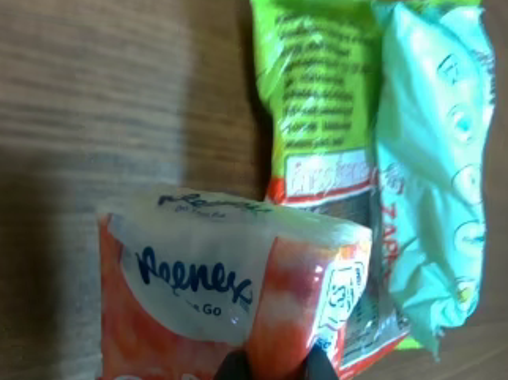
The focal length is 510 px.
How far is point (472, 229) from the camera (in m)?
0.17
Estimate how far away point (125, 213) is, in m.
0.10
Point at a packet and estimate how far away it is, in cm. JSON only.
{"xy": [234, 273], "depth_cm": 9.0}
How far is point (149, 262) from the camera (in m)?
0.10
